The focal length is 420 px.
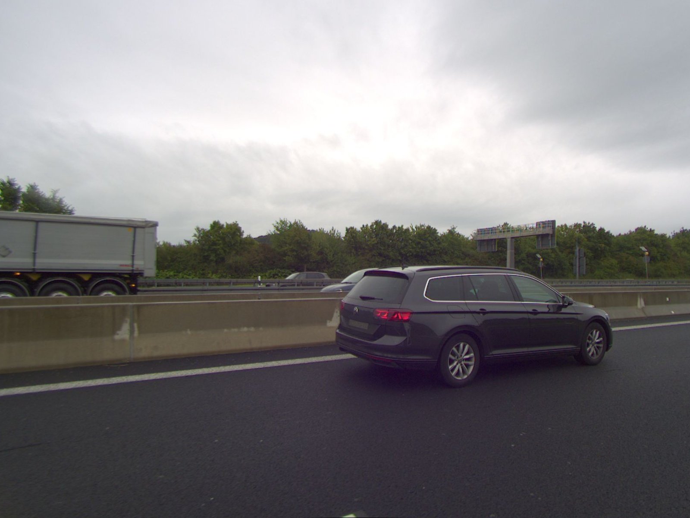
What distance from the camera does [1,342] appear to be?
5681 millimetres

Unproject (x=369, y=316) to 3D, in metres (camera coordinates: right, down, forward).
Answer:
(0.27, 0.60, 4.65)

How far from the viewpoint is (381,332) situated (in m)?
4.58

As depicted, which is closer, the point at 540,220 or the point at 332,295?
the point at 332,295

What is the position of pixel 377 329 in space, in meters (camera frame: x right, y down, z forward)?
(0.36, 0.74, 4.64)

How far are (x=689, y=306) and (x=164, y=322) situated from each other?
1663 centimetres

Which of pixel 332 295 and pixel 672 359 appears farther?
pixel 672 359

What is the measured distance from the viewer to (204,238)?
1548cm

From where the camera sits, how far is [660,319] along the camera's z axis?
11813mm

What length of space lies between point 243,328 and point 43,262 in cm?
968

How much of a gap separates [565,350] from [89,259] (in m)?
13.7

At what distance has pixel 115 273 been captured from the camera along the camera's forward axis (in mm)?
14451

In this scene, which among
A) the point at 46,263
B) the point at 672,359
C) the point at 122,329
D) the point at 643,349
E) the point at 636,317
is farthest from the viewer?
the point at 46,263

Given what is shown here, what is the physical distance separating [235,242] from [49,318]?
7223cm

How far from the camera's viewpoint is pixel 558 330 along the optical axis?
20.3 ft

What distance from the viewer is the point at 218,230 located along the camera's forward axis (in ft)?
246

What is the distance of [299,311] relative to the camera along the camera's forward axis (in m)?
4.64

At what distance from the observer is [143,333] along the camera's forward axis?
6485mm

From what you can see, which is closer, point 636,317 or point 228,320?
point 228,320

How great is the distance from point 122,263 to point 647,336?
14.9 meters

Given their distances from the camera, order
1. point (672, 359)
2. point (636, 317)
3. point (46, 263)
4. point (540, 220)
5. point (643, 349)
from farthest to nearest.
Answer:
point (540, 220), point (46, 263), point (636, 317), point (643, 349), point (672, 359)

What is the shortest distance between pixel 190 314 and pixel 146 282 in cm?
907

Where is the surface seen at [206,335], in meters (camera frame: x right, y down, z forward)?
(-2.22, 1.17, 6.87)
